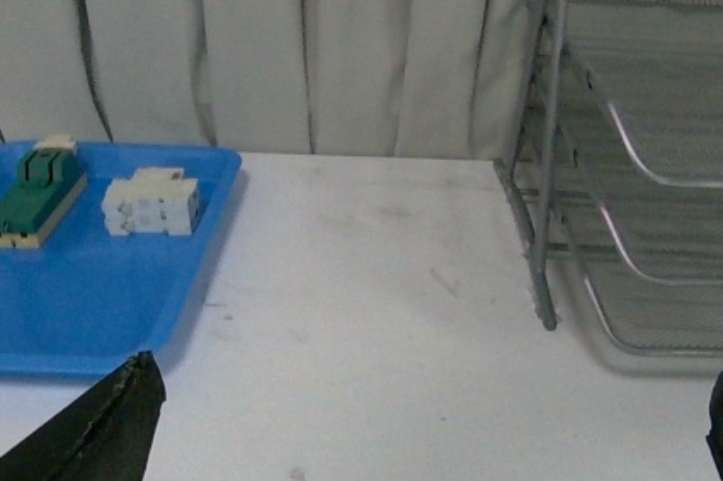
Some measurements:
Determine the physical width of the white block seen at (152, 206).
(A) 84mm (B) 35mm (C) 54mm

A

Estimate the real-world distance between the white block seen at (152, 206) and the green-topped beige block seen at (33, 191).
(A) 51mm (B) 33mm (C) 78mm (D) 121mm

D

Which is nearer to the camera, would you say: the green-topped beige block seen at (33, 191) or the rack seen at (552, 143)?
(A) the green-topped beige block (B) the rack

B

